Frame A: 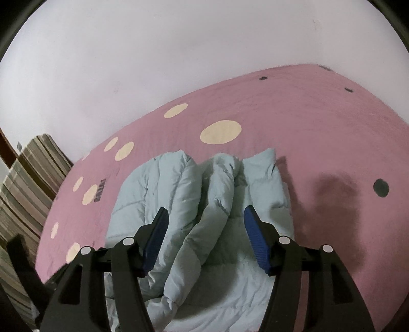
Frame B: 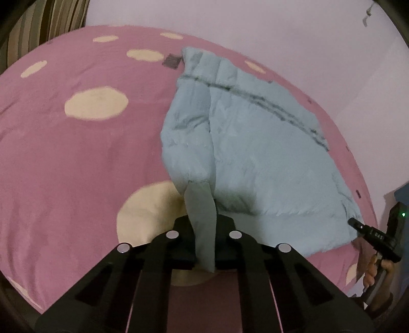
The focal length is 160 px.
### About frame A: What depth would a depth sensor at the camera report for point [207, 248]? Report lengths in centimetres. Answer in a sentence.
Its depth is about 15.6 cm.

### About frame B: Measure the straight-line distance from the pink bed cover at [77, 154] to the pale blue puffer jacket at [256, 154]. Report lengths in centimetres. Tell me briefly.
Estimated: 21.0 cm.

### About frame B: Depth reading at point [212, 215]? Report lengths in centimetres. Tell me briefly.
Estimated at 9.3 cm.

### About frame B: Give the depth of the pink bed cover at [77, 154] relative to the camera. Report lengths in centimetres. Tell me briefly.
About 13.0 cm.

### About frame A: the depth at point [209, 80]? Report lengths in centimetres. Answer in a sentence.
The camera is 53.9 cm from point [209, 80].

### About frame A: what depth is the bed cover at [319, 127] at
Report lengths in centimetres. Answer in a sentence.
It's roughly 26.0 cm from the lens.

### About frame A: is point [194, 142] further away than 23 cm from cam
Yes

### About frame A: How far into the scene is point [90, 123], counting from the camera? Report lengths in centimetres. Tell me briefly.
Somewhere near 60.3 cm.

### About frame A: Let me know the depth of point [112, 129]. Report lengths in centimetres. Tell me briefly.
About 65.4 cm from the camera.

